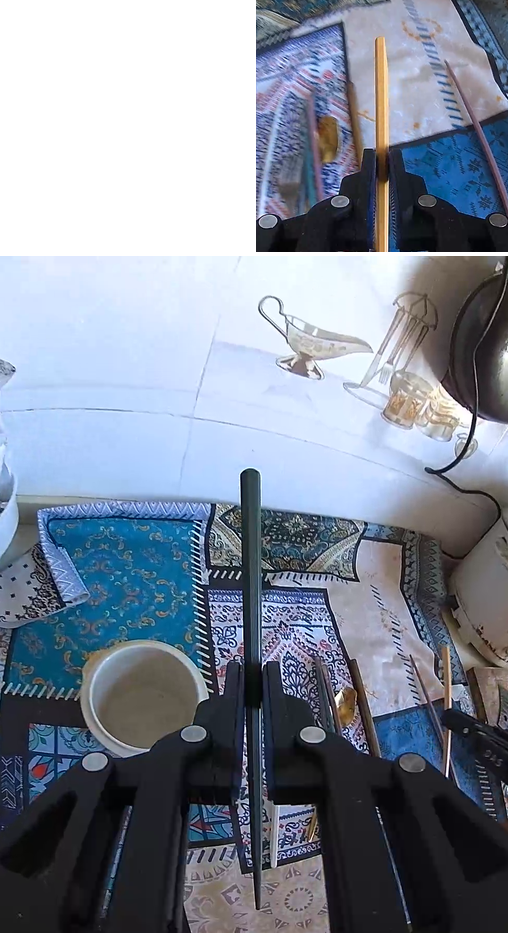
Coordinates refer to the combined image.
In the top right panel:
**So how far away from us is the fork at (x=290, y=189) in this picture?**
8.9 in

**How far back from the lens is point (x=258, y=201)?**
8.9 in

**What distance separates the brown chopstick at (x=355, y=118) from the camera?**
9.3 in

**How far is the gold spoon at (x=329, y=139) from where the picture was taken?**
9.0 in

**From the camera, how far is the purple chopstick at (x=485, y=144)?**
8.0 in

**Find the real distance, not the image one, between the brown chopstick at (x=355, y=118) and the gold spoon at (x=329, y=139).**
1.4 in

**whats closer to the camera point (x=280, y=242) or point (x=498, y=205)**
point (x=280, y=242)

